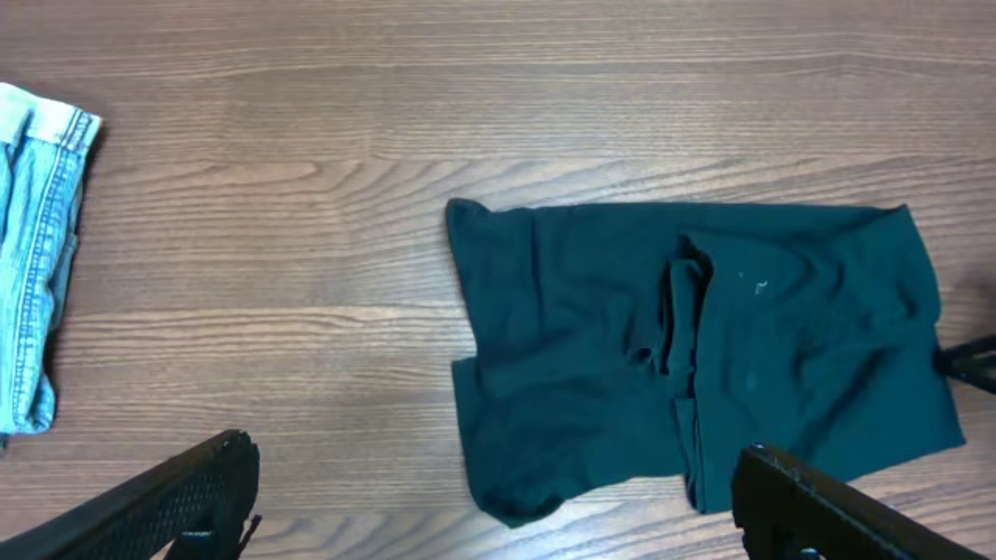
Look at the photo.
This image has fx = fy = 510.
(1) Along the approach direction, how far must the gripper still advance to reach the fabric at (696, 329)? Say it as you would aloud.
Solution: Two hundred eighty-seven millimetres.
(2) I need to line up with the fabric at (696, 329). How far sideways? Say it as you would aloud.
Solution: Right by one hundred sixty-three millimetres.
